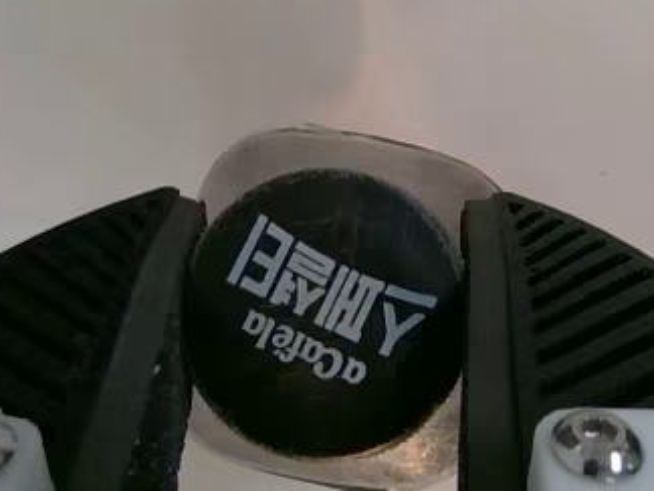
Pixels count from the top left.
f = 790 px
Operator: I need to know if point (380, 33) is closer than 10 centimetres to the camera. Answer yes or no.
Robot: No.
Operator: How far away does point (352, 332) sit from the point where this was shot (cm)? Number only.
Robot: 10.6
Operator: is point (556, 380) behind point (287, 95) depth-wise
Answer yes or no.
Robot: No.
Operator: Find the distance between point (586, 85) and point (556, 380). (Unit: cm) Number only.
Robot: 23.2
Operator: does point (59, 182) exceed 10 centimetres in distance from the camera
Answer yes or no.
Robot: Yes.
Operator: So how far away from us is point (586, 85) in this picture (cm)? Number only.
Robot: 29.1
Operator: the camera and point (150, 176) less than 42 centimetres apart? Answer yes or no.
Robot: Yes.
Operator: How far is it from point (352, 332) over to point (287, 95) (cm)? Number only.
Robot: 21.4
